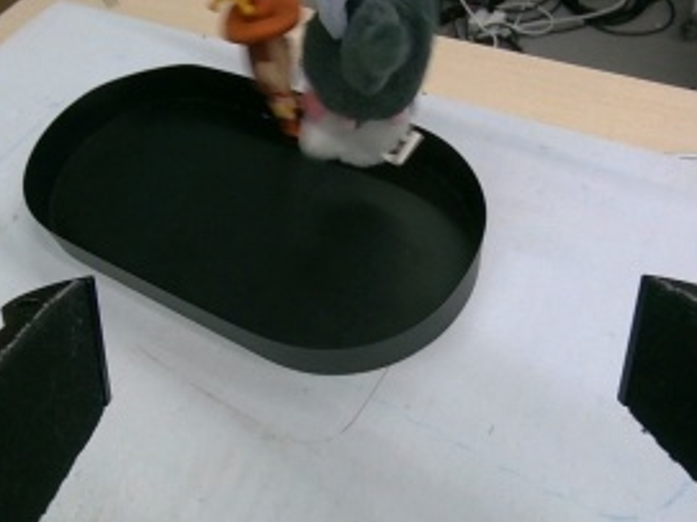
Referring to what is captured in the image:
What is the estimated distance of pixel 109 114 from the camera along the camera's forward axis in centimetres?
39.4

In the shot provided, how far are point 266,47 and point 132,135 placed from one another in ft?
0.60

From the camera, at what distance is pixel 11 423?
0.06 meters

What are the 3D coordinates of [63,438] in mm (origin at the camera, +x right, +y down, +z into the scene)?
(-39, 24, 73)

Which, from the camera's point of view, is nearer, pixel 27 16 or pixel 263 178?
pixel 263 178

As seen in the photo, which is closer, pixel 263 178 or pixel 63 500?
pixel 63 500

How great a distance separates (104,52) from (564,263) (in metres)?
0.40

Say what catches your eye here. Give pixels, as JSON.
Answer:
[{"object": "tray", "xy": [338, 348]}]

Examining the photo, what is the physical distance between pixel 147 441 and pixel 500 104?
31.1cm

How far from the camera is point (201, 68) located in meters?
0.38

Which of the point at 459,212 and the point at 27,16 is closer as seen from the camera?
the point at 459,212

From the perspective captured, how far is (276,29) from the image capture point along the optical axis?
0.800ft

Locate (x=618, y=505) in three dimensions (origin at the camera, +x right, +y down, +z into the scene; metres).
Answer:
(0.108, 0.098, 0.229)

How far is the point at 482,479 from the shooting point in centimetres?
24.0

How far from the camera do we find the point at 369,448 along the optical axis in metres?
0.25

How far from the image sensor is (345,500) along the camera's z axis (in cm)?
24.0

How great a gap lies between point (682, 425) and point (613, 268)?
0.742 ft

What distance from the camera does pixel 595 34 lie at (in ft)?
4.54
